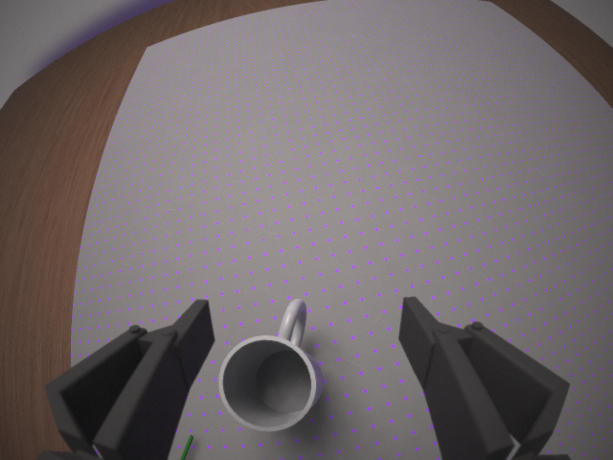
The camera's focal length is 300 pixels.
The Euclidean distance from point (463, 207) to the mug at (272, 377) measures 10.8 in.
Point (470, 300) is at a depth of 10.4 in.
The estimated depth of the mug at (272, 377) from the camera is 9.9 in.
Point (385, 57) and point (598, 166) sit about 16.7 in from each other.
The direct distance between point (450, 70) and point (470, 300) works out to 16.1 in.
